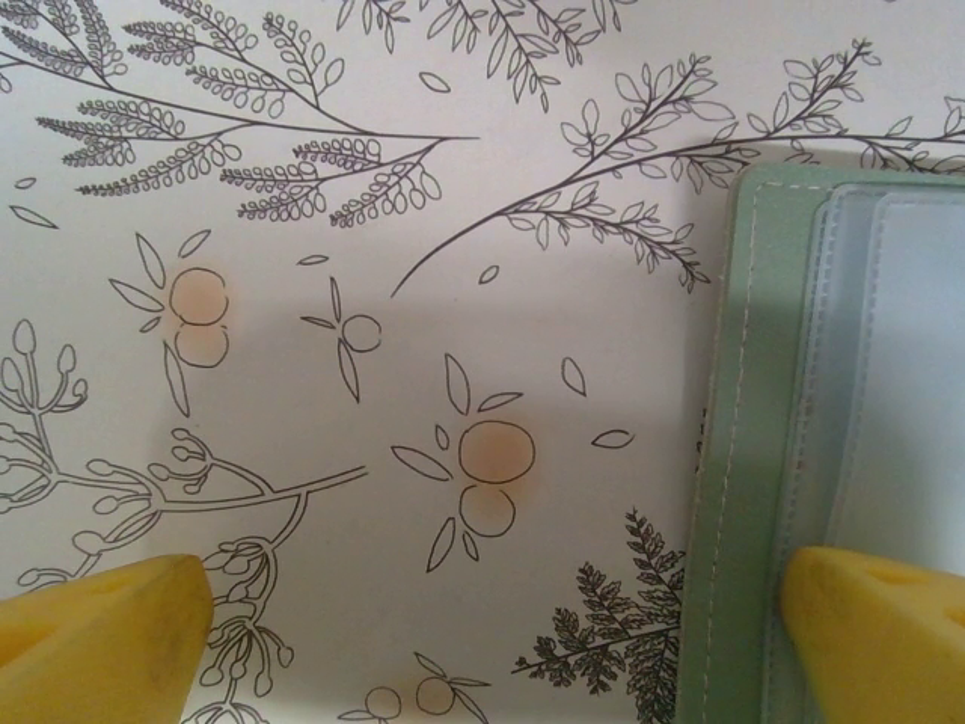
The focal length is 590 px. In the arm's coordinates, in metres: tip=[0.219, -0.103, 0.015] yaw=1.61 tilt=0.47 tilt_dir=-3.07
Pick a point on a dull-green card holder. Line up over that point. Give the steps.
Dull-green card holder: at (805, 222)
Where the gripper would land: (499, 566)
Gap right in the picture ≈ 0.046 m
Gap up in the picture ≈ 0.054 m
Picture right, in the arm's axes = (cos(yaw), sin(yaw)) = (cos(1.61), sin(1.61)) = (-0.039, 0.999)
Picture up, in the arm's axes = (-sin(yaw), cos(yaw)) = (-0.999, -0.039)
Move = gap right · picture right + gap up · picture up = 0.046 · (-0.039, 0.999) + 0.054 · (-0.999, -0.039) = (-0.056, 0.044) m
New position = tip + move = (0.219, -0.103) + (-0.056, 0.044) = (0.163, -0.059) m
Length of the move = √((-0.056)² + 0.044²) = 0.071 m
Lined up already (within 0.02 m)? 0.071 ≥ 0.02, so no
